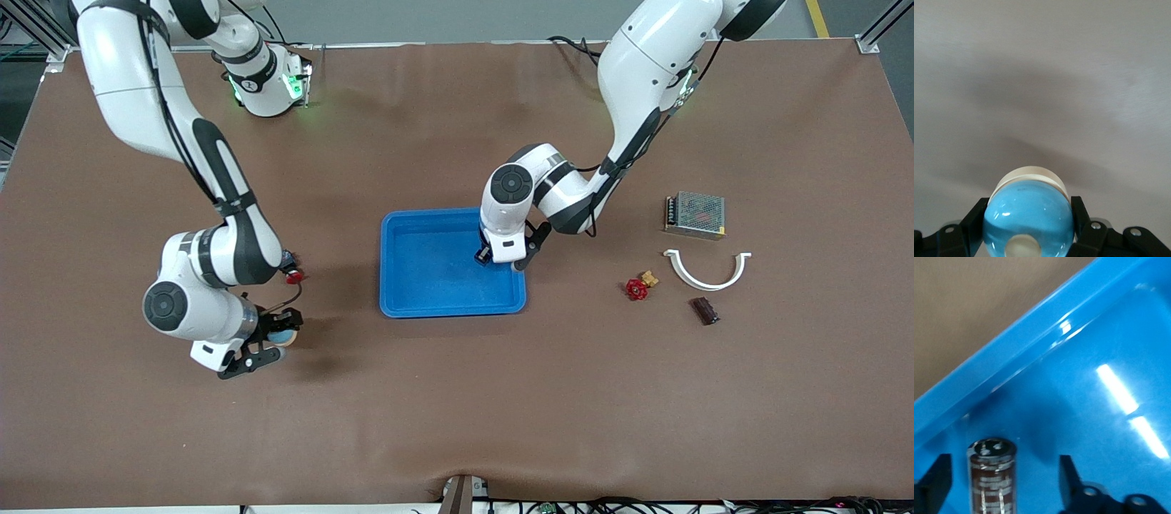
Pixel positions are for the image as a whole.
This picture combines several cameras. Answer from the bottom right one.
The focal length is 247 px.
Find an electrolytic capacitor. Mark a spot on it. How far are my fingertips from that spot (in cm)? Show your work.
Where the fingertips would meet: pixel (1005, 473), depth ~ 16.4 cm
Electrolytic capacitor: pixel (993, 482), depth ~ 12.9 cm
Ahead = object depth - fingertip depth = 12.9 - 16.4 = -3.5 cm
Right of the fingertips ~ -0.4 cm
Down from the fingertips ~ -0.9 cm
Distance = sqrt(ahead**2 + right**2 + down**2) = sqrt((-3.5)**2 + (-0.4)**2 + (-0.9)**2) = 3.6 cm
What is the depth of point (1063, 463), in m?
0.14
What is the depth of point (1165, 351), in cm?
14.3
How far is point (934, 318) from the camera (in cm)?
14.9
